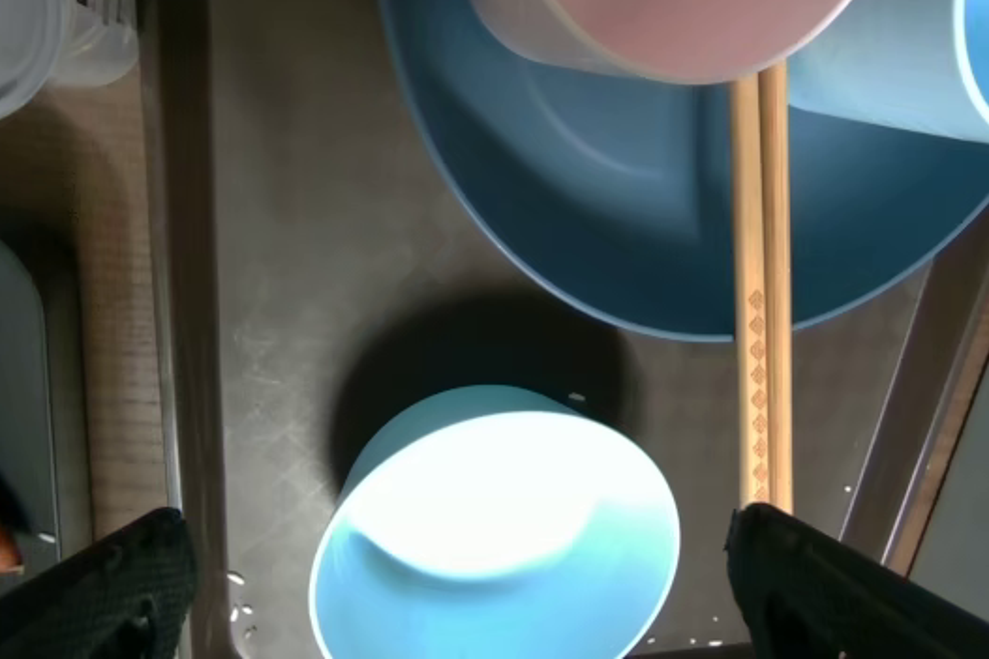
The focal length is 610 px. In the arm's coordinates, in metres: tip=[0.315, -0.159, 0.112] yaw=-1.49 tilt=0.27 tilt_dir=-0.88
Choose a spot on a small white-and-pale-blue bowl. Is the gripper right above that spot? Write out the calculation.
Small white-and-pale-blue bowl: pixel (500, 545)
Going straight down, the gripper lands at: (378, 319)
Error right in the image: about 0.046 m
Error up in the image: about -0.097 m
Image right, in the arm's axes = (cos(yaw), sin(yaw)) = (cos(-1.49), sin(-1.49)) = (0.081, -0.997)
Image up, in the arm's axes = (-sin(yaw), cos(yaw)) = (0.997, 0.081)
Move = error right * image right + error up * image up = 0.046 * (0.081, -0.997) + (-0.097) * (0.997, 0.081) = (-0.093, -0.054) m
Goal = tip + move = (0.315, -0.159) + (-0.093, -0.054) = (0.222, -0.213) m
Distance to move = sqrt((-0.093)^2 + (-0.054)^2) = 0.108 m
Lined up (within 0.02 m)? 0.108 >= 0.02, so no
